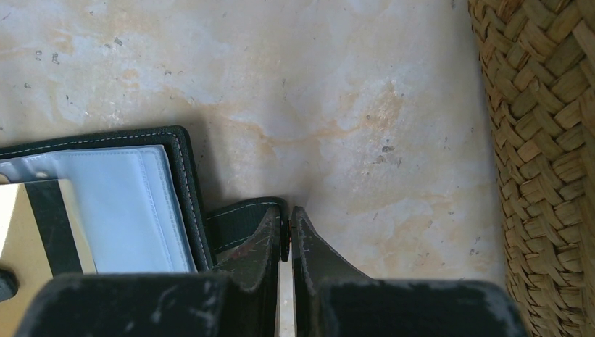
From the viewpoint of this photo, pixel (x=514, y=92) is 9.9 cm away.
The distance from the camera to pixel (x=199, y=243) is 13.6 cm.
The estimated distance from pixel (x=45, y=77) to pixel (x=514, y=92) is 18.0 cm.
